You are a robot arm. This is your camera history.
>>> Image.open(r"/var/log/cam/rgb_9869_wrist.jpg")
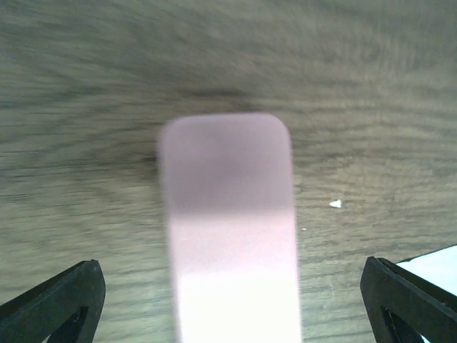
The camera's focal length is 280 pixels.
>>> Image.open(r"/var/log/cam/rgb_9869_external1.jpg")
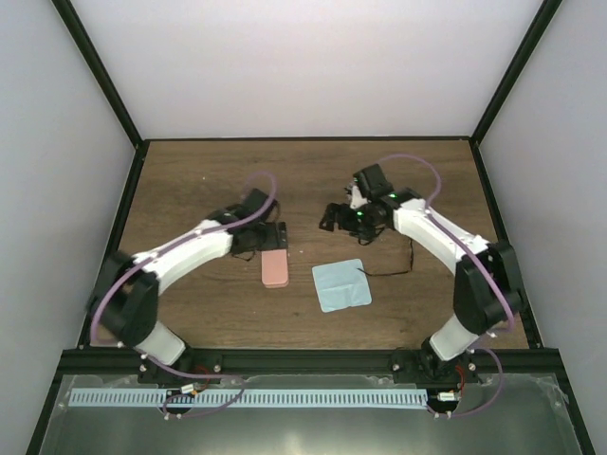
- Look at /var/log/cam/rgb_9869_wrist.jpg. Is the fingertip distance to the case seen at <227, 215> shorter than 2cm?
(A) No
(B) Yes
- A
